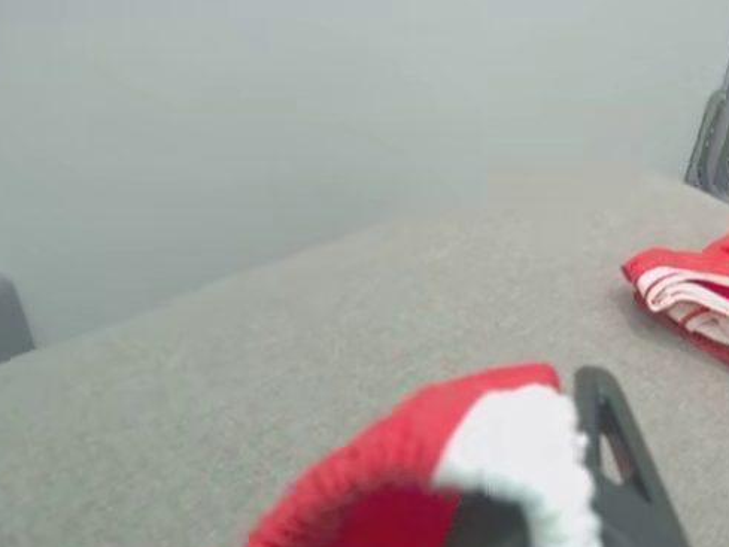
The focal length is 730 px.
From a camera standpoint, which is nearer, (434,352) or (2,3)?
(434,352)

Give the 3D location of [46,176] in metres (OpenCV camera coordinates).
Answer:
(-0.220, -0.068, 0.616)

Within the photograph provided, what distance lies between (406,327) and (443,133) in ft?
1.59

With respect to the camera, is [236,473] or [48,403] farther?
[48,403]

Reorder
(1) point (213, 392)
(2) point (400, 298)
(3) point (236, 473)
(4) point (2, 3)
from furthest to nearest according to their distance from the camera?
1. (4) point (2, 3)
2. (2) point (400, 298)
3. (1) point (213, 392)
4. (3) point (236, 473)

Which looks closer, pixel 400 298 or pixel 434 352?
pixel 434 352

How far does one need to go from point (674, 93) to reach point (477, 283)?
78.2 cm

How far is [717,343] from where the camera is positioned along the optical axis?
0.34 m

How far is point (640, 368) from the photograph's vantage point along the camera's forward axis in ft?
1.09

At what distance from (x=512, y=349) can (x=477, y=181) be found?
0.55 meters

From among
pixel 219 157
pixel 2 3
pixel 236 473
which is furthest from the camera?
pixel 219 157

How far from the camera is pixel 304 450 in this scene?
0.983ft

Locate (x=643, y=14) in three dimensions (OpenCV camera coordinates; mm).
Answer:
(348, -335, 901)

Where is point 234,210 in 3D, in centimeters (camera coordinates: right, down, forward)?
(-10.9, -5.5, 72.2)

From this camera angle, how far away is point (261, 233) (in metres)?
0.75

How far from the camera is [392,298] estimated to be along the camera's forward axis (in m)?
0.39

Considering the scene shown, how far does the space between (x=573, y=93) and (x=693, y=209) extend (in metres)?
0.45

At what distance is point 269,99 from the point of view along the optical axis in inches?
26.95

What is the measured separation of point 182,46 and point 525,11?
36.4cm

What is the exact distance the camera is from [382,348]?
35.4cm

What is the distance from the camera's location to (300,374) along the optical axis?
0.34 m

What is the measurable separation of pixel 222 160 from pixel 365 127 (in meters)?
0.14

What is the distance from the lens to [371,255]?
43.6cm
